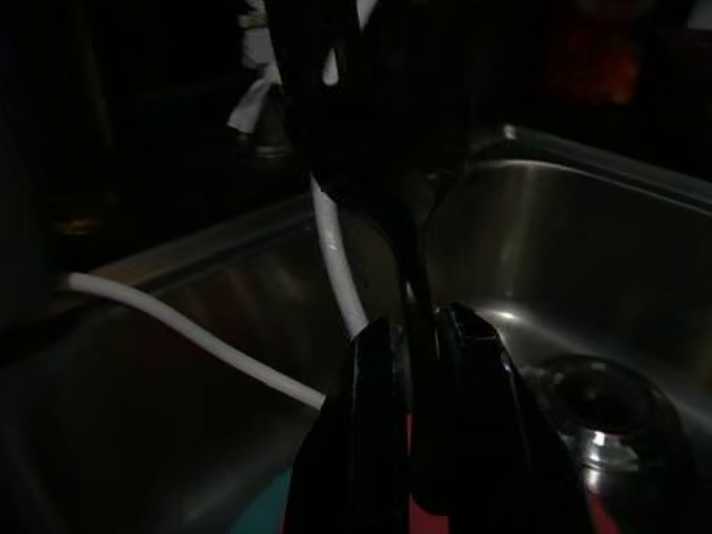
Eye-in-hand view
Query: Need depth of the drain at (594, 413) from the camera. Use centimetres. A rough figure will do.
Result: Roughly 48 cm
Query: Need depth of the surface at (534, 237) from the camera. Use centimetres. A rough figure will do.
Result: Roughly 60 cm
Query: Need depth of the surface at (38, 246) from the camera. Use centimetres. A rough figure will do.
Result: Roughly 31 cm
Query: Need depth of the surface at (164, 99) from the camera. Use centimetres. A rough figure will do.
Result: Roughly 47 cm
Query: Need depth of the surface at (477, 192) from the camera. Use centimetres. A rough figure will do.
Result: Roughly 57 cm
